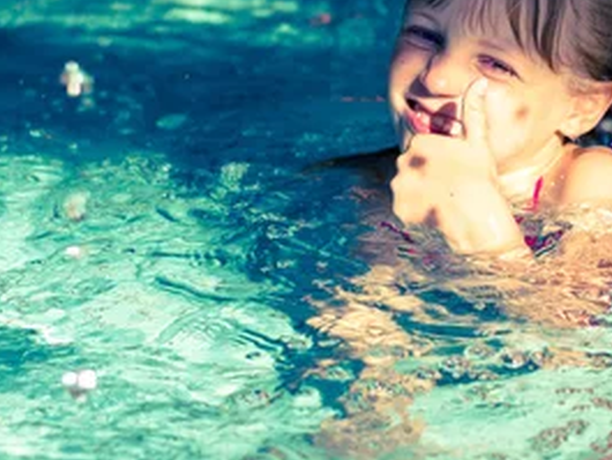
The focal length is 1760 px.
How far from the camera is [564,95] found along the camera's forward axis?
2663 mm

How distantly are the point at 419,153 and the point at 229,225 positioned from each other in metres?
0.57

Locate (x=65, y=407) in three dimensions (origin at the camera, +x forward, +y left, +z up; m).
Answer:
(2.38, 0.32, -0.24)

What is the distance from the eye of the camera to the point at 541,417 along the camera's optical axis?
2271 mm

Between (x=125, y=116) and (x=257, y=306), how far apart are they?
1.04m

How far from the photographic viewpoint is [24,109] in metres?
3.63

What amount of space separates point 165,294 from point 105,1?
1.81 meters

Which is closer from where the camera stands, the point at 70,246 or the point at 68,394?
the point at 68,394

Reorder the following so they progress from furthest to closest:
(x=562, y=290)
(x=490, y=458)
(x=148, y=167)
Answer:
(x=148, y=167), (x=562, y=290), (x=490, y=458)

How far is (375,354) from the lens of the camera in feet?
8.00

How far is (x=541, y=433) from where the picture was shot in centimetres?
224

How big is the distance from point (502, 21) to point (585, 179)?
1.08 feet

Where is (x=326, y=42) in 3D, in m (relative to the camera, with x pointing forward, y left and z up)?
(4.08, -0.05, 0.43)

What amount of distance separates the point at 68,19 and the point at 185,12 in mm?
282

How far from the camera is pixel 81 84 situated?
378 cm

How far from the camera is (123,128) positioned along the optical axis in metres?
3.52

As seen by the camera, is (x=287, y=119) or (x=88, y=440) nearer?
(x=88, y=440)

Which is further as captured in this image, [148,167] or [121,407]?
[148,167]

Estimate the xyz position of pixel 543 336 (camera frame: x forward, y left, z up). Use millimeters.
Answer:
(2472, -334, -150)

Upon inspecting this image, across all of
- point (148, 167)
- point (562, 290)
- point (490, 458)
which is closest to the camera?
point (490, 458)

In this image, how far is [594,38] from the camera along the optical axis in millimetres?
2638

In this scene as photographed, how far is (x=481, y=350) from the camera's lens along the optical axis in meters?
2.44

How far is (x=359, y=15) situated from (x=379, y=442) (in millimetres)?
2146
